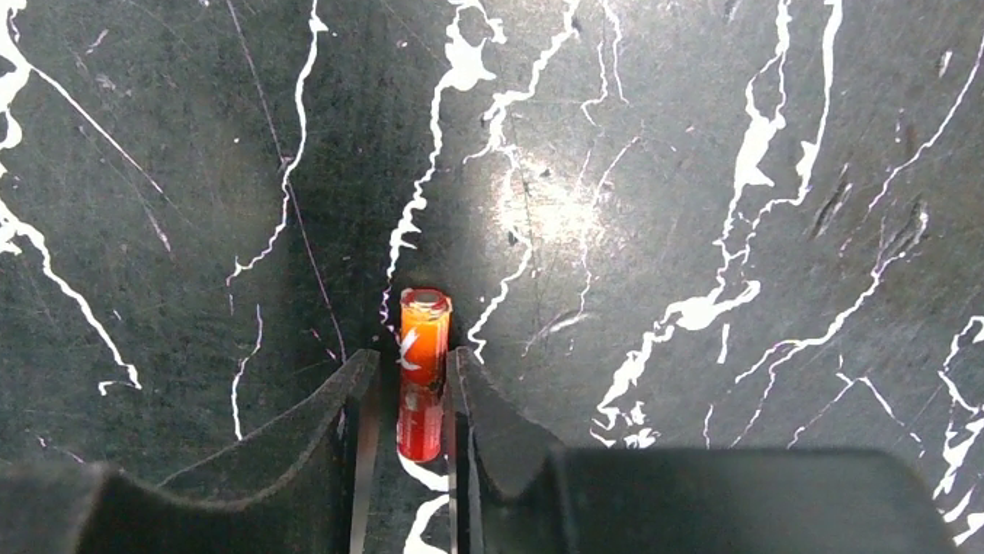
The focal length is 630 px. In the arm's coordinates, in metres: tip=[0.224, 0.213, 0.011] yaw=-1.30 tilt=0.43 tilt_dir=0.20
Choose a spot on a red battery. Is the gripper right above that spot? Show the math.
Red battery: at (425, 303)
Spot straight below the gripper: (408, 361)
Error right in the image ≈ 0.004 m
Error up in the image ≈ 0.015 m
Image right, in the arm's axes = (cos(yaw), sin(yaw)) = (cos(-1.30), sin(-1.30)) = (0.267, -0.964)
Image up, in the arm's axes = (-sin(yaw), cos(yaw)) = (0.964, 0.267)
Move = error right × image right + error up × image up = 0.004 × (0.267, -0.964) + 0.015 × (0.964, 0.267) = (0.016, 0.000) m
New position = tip + move = (0.224, 0.213) + (0.016, 0.000) = (0.240, 0.213) m
Distance to move = √(0.016² + 0.000²) = 0.016 m
Lined up (within 0.02 m)? 0.016 < 0.02, so yes
